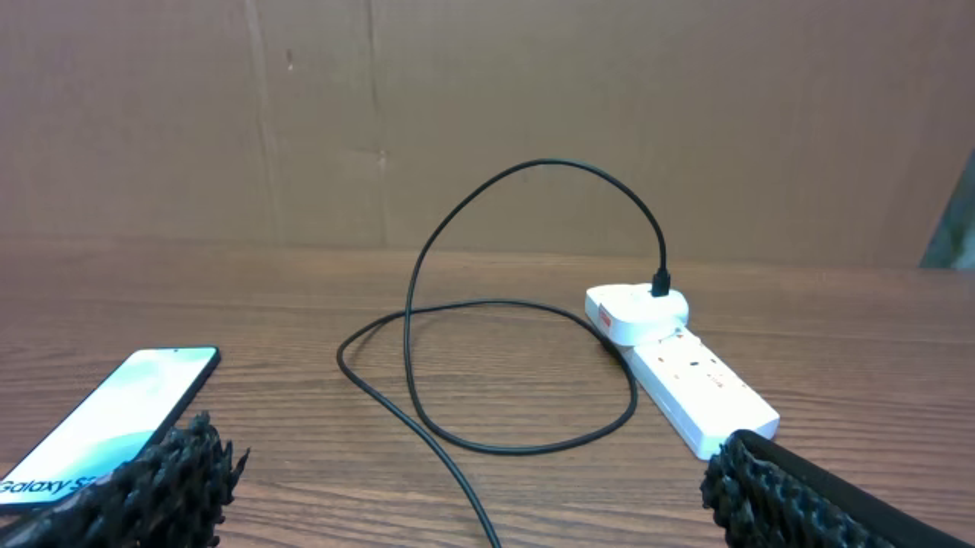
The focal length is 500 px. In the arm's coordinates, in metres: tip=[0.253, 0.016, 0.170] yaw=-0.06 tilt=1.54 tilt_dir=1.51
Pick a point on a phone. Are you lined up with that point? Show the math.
Phone: pixel (124, 419)
Spot straight below the gripper: below the picture
Error right in the picture ≈ -0.256 m
Error up in the picture ≈ 0.195 m
Picture right, in the arm's axes = (cos(yaw), sin(yaw)) = (cos(-0.06), sin(-0.06)) = (0.998, -0.060)
Picture up, in the arm's axes = (-sin(yaw), cos(yaw)) = (0.060, 0.998)
Move = error right × picture right + error up × picture up = -0.256 × (0.998, -0.060) + 0.195 × (0.060, 0.998) = (-0.244, 0.210) m
Goal = tip + move = (0.253, 0.016) + (-0.244, 0.210) = (0.009, 0.226) m
Length of the move = √((-0.244)² + 0.210²) = 0.322 m
Lined up (within 0.02 m)? 0.322 ≥ 0.02, so no
